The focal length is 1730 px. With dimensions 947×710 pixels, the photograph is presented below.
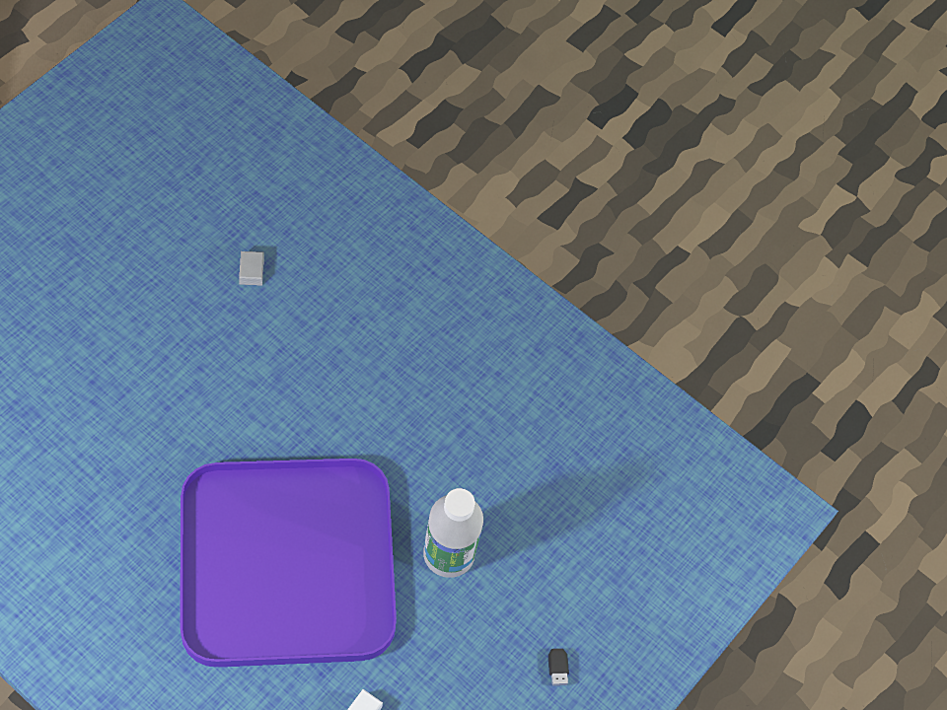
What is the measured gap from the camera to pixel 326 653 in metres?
1.789

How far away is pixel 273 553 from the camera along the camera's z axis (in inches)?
72.22

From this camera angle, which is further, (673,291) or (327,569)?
(673,291)

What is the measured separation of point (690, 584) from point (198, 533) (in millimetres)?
529

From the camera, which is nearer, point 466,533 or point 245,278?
point 466,533

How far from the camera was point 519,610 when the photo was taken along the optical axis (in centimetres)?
183.2

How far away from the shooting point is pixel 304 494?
6.131 ft

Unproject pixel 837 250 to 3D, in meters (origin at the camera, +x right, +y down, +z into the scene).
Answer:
(0.652, -0.186, 3.096)

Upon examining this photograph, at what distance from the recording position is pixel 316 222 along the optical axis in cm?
203.2

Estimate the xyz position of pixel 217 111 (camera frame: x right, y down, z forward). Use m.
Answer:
(-0.309, -0.294, 2.092)

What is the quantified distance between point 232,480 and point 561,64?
158.3 centimetres

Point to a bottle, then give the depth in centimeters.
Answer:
(453, 533), 174.9 centimeters

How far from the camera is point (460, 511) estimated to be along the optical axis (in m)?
1.727

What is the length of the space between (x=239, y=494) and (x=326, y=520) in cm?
9.8

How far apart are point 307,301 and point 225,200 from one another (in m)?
0.166

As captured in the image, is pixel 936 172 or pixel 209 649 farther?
pixel 936 172

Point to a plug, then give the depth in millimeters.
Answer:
(558, 666), 1796 millimeters

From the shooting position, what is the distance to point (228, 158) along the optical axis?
2.063 m

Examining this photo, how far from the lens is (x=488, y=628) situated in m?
1.820
